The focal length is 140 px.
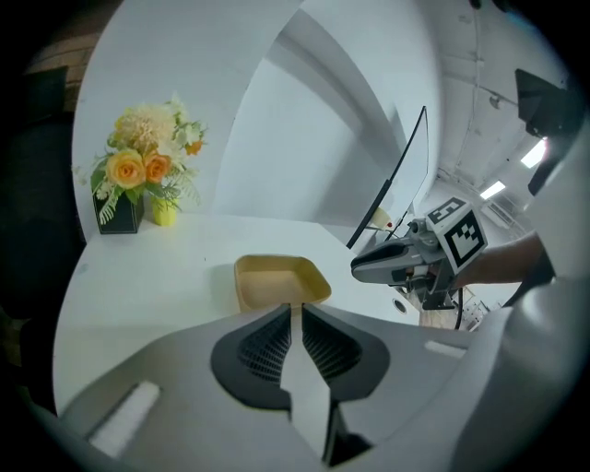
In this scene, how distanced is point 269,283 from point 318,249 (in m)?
0.26

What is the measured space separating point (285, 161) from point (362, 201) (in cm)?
96.0

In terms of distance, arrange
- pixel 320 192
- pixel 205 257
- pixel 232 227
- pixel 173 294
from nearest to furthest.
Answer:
pixel 173 294, pixel 205 257, pixel 232 227, pixel 320 192

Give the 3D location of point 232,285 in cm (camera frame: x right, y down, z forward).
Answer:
(-10.8, 8.6, 22.6)

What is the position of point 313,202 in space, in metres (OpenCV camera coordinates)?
(0.130, -0.227, 0.895)

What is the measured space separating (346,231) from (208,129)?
1395mm

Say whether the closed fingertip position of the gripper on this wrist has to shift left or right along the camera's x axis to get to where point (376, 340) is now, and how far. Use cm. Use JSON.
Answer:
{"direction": "right", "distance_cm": 2.9}

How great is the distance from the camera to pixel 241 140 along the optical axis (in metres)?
0.46

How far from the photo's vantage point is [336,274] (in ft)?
1.29

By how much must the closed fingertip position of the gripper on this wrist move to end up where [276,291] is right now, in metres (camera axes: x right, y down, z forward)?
(-0.042, 0.050, 0.140)

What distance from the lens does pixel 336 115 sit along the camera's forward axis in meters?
0.58

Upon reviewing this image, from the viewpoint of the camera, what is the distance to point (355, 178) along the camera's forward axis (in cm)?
98.6

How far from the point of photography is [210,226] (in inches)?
13.16

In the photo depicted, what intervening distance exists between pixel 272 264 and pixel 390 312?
0.36m

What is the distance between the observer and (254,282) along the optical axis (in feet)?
0.81

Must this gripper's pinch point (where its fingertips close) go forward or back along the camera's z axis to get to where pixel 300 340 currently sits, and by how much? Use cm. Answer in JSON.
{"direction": "forward", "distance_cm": 7.9}

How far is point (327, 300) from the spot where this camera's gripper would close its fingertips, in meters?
0.21

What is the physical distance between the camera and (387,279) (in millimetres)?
171

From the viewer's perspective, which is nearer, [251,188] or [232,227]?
[232,227]

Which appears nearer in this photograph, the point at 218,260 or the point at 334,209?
the point at 218,260

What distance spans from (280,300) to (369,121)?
1.13 metres

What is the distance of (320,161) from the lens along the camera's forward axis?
725 mm

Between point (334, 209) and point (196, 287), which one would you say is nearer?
point (196, 287)

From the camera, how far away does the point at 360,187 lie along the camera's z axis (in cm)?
110.0

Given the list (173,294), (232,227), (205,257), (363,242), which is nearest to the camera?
(173,294)

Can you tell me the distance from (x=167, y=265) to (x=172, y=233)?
0.10 metres

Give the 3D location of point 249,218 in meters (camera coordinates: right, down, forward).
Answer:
(-0.154, -0.065, 0.463)
